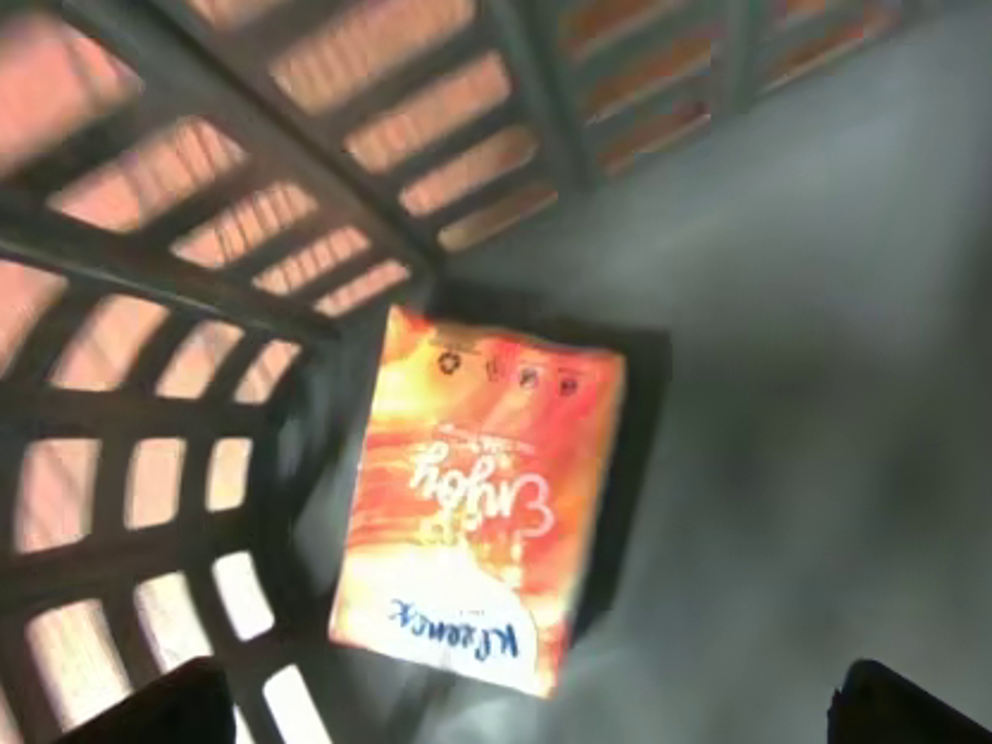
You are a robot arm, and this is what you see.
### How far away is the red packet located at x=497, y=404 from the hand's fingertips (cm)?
About 7.7 cm.

